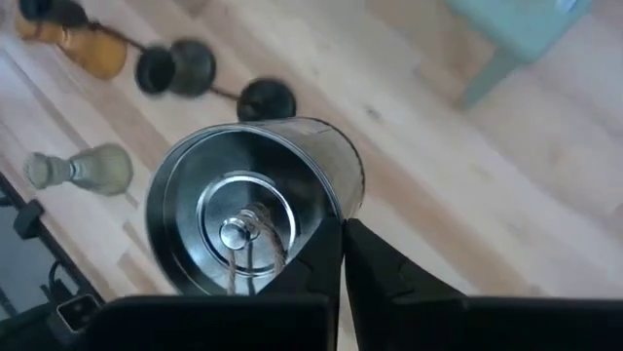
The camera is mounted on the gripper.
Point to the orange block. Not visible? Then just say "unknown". unknown
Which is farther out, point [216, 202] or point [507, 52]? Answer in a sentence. Point [507, 52] sits farther back.
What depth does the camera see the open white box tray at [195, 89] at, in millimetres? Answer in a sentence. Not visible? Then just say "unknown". unknown
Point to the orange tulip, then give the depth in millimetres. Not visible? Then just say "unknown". unknown
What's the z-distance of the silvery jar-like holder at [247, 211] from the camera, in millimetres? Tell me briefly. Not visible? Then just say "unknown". 119mm or so.
